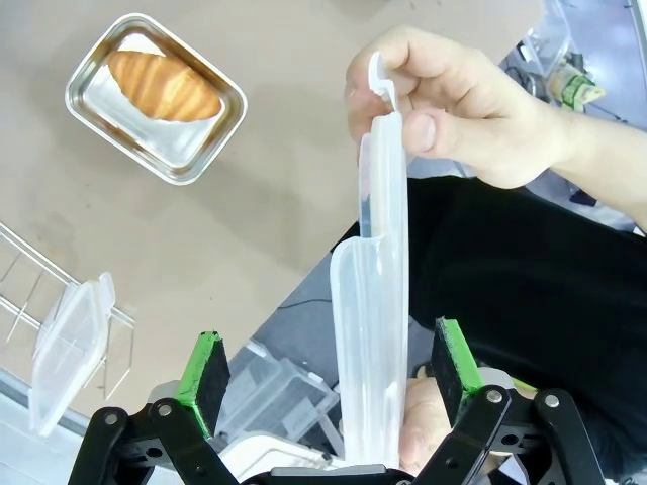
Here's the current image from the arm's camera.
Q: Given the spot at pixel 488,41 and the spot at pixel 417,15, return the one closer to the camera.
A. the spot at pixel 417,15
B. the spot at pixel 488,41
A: A
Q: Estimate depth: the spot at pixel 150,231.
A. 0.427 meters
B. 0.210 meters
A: A
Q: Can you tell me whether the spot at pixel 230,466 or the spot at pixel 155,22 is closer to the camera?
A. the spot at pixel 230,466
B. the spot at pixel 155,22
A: B
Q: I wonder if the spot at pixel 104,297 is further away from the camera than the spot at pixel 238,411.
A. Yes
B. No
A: B
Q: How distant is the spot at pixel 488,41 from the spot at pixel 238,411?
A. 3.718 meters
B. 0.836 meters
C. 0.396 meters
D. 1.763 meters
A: D
